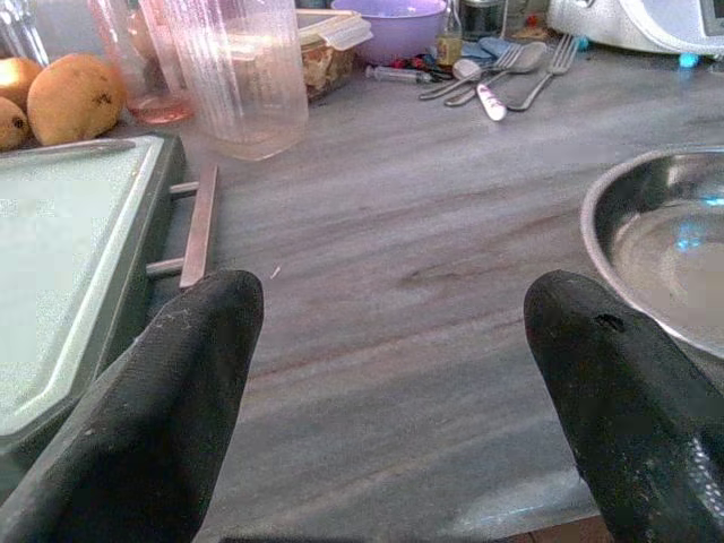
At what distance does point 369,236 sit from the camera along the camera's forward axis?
0.855 feet

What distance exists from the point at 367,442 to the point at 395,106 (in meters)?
0.349

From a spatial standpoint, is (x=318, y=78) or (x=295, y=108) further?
(x=318, y=78)

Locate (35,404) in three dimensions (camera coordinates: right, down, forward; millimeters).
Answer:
(-111, 45, 154)

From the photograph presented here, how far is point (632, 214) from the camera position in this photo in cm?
25.3

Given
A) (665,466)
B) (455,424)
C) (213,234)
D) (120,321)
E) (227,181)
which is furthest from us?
(227,181)

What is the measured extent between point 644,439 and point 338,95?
0.458 meters

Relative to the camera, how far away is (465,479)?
5.78 inches

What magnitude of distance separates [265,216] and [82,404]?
0.231 metres

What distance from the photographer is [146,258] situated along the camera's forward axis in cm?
23.3

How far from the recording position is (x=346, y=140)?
37.5 centimetres

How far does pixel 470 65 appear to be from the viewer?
501mm

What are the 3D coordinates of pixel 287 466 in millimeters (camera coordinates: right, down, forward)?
(-27, 66, 154)

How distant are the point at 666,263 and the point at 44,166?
1.277 ft

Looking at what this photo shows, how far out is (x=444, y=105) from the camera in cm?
43.0

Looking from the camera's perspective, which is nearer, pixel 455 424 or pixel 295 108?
pixel 455 424

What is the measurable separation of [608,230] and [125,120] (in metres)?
0.425

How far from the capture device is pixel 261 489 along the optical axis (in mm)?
148

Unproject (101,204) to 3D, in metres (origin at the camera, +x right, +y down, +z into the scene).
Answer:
(-0.157, -0.039, 0.271)

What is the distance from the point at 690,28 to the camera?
466mm

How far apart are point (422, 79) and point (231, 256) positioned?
1.081 ft

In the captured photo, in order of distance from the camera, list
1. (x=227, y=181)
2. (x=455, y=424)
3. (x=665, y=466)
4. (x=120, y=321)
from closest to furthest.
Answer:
(x=665, y=466), (x=455, y=424), (x=120, y=321), (x=227, y=181)

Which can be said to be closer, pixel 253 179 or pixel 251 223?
pixel 251 223
